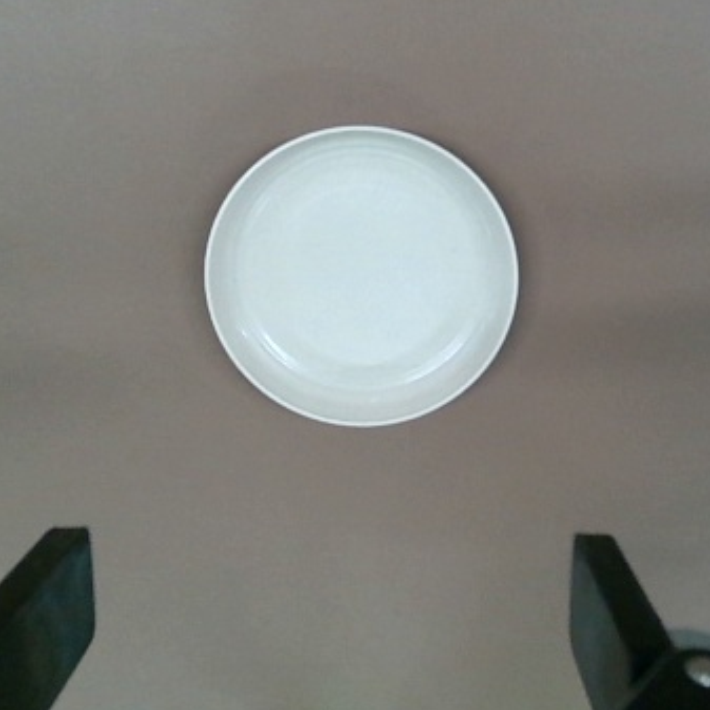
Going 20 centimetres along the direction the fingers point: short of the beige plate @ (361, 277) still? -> yes
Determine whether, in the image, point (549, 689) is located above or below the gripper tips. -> below
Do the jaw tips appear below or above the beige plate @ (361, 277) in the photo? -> below
